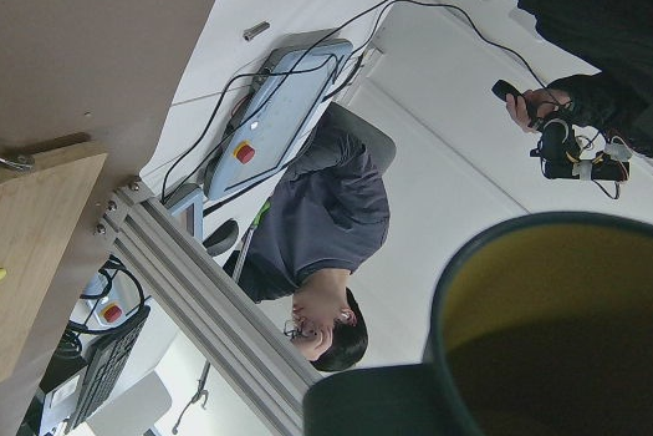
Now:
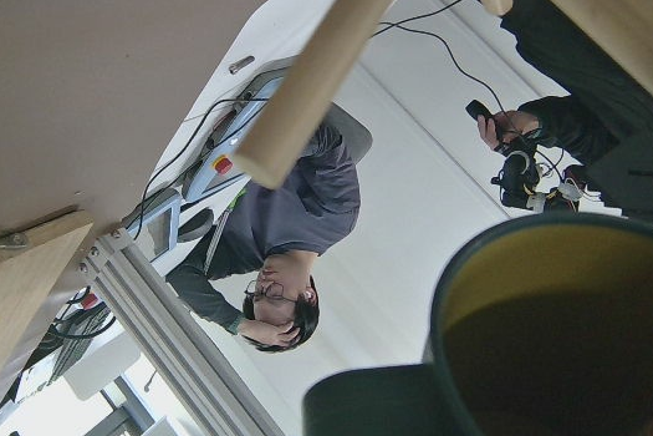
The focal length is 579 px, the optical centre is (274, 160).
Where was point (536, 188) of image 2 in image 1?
[580, 156]
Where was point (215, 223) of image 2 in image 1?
[239, 246]
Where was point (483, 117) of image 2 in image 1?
[511, 96]
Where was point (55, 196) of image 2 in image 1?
[62, 109]
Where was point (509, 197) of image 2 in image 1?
[552, 167]
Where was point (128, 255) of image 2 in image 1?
[150, 209]
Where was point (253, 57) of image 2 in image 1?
[268, 24]
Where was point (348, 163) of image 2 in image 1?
[374, 172]
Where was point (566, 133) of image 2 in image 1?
[600, 108]
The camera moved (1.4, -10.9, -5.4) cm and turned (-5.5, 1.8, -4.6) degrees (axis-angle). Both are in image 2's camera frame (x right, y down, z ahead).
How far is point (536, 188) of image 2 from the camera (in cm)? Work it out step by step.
Same point in image 1: (580, 156)
Lens distortion: small
With the camera's turn undone = (580, 156) rotated by (5.5, -1.8, 4.6) degrees = (560, 124)
Parallax in y = 124 − 188 = -64 px
Pixels from centre = 124 − 160 = -36 px
Depth = (focal length × move down − pixels from centre × move ahead) / parallax = (579 × (-10.9) − (-36) × (-5.4)) / (-64) = (-6311.1 − 194.4) / (-64) = -6505.5 / (-64) = 101.6 cm
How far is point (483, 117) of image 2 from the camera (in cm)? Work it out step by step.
Same point in image 1: (511, 96)
Lens distortion: small
With the camera's turn undone = (511, 96) rotated by (5.5, -1.8, 4.6) degrees = (500, 59)
Parallax in y = 59 − 117 = -58 px
Pixels from centre = 59 − 160 = -101 px
Depth = (focal length × move down − pixels from centre × move ahead) / parallax = (579 × (-10.9) − (-101) × (-5.4)) / (-58) = (-6311.1 − 545.4) / (-58) = -6856.5 / (-58) = 118.2 cm
